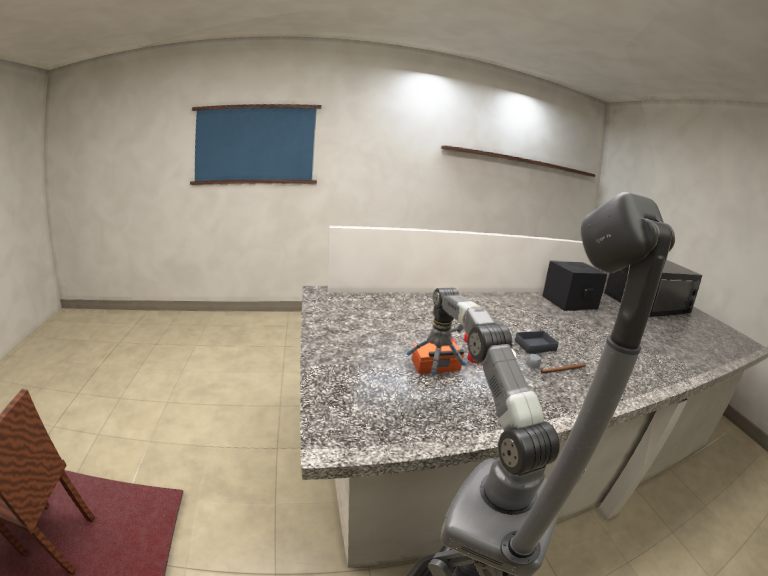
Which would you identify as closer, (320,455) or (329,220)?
(320,455)

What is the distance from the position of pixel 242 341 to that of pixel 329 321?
197.3 cm

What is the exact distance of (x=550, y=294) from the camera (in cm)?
222.9

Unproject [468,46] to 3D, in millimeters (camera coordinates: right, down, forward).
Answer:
(876, -2504, 3047)

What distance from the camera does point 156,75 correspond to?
282.9cm

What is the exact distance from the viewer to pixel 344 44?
3.160m

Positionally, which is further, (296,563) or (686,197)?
(686,197)

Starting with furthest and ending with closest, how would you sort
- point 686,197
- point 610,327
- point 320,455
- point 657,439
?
point 686,197, point 610,327, point 657,439, point 320,455

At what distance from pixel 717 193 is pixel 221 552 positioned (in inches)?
196.49

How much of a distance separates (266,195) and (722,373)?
413.0 cm

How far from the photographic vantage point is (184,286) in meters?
3.722

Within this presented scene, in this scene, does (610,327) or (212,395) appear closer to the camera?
(610,327)

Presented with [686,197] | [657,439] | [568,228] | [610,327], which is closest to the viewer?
[657,439]

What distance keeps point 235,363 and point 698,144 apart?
5274mm

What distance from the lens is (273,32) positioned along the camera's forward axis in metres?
2.861

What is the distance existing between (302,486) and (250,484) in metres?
0.308

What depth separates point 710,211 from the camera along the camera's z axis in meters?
2.593

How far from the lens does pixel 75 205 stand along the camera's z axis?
306.4cm

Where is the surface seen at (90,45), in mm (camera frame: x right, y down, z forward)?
(-3015, -2491, 2161)

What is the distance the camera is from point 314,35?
3.015 meters

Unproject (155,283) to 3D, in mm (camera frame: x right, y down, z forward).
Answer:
(-2700, -53, 3628)

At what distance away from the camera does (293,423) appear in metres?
2.319

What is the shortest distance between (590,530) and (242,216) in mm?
4076
